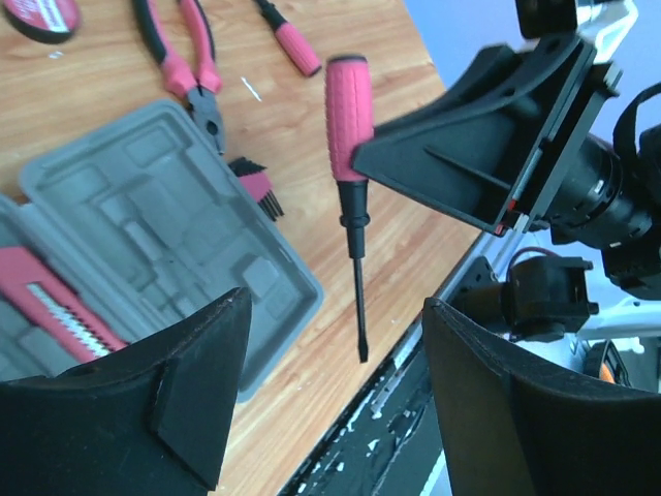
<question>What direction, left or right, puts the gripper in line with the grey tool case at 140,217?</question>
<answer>Left, judging by the image.</answer>
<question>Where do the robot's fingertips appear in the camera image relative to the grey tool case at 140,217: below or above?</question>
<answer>The robot's fingertips appear below the grey tool case at 140,217 in the camera image.</answer>
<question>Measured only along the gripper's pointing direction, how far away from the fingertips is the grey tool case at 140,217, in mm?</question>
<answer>About 105 mm along the axis.</answer>
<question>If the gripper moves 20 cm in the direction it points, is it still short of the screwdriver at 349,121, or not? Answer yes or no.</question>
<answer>no</answer>
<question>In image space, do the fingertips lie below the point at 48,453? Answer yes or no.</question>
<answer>No.</answer>
